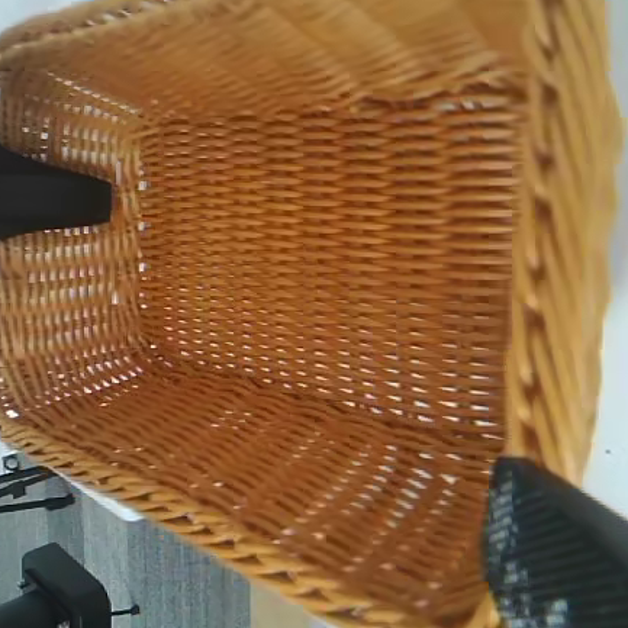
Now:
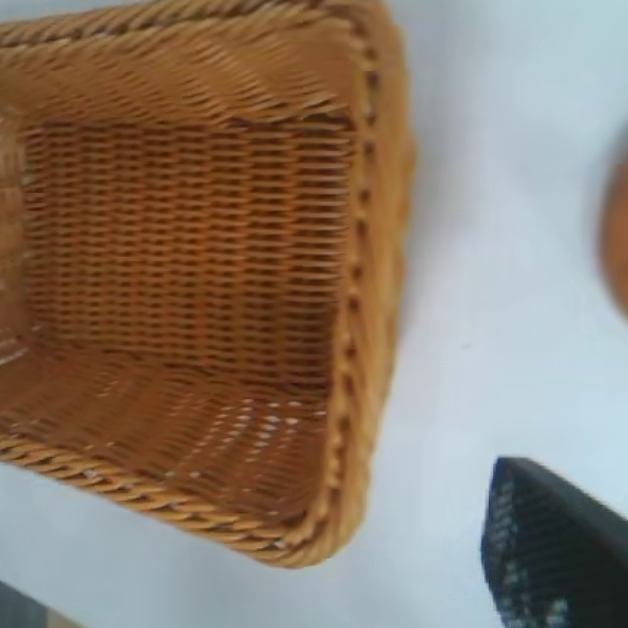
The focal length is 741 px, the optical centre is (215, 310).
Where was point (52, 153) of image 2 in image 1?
[168, 154]
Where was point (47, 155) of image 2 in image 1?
[163, 157]
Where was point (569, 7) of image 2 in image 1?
out of view
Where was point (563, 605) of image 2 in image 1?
on the gripper
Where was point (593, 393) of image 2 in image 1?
out of view
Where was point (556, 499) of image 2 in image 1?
on the gripper
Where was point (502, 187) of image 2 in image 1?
out of view
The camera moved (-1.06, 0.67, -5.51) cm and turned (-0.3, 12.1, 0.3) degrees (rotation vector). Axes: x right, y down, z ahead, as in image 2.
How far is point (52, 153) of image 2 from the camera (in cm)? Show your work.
Same point in image 1: (168, 154)
Lens distortion: small
Corrected for the turn = (168, 154) rotated by (0.3, -12.1, -0.3) degrees = (5, 145)
Parallax in x = 5 - 52 = -47 px
Pixels from centre = 5 - 215 = -210 px
Depth = (focal length * move right - pixels from centre * move ahead) / parallax = (741 * (-1.06) - (-210) * (-5.51)) / (-47) = (-785.46 - 1157.1) / (-47) = -1942.56 / (-47) = 41.3 cm
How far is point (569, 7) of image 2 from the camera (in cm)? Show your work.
Same point in image 1: out of view, so can't triangulate
Depth by eye ~ 26.6 cm
